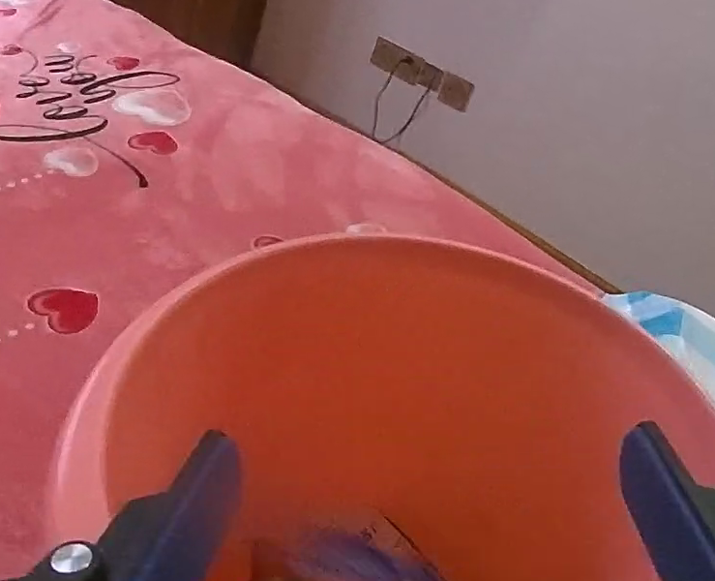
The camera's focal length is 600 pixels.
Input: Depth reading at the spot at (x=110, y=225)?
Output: about 1.8 ft
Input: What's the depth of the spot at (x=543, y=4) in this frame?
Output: about 4.4 ft
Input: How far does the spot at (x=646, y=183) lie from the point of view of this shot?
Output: about 4.5 ft
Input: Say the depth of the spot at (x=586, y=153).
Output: about 4.8 ft
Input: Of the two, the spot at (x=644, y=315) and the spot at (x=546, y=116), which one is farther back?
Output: the spot at (x=546, y=116)
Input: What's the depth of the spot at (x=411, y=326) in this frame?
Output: about 0.8 ft
